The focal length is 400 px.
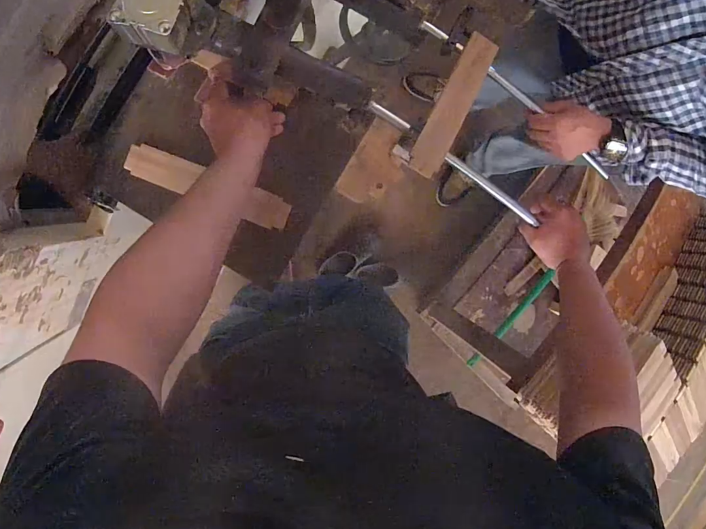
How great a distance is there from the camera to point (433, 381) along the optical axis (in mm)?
1523

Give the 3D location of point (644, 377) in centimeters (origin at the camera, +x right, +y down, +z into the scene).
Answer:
(50.8, 19.6, 53.9)

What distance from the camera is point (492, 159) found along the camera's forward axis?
1.253m

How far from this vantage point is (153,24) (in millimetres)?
310

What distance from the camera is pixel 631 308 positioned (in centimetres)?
75.3

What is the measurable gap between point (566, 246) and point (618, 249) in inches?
13.77

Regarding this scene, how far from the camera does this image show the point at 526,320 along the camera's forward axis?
4.571 feet

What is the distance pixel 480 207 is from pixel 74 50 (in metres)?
1.350

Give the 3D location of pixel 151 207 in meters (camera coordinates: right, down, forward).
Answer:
(-0.282, -0.079, 0.511)

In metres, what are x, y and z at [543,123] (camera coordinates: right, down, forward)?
(0.311, -0.222, 0.566)

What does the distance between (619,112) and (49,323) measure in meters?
1.013

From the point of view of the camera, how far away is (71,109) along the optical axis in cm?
64.3

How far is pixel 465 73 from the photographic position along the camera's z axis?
0.518 metres

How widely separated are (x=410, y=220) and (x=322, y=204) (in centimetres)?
31.8

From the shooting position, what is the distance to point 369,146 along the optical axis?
1.762ft

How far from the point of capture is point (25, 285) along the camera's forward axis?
0.377 metres

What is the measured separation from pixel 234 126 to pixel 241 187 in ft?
0.264
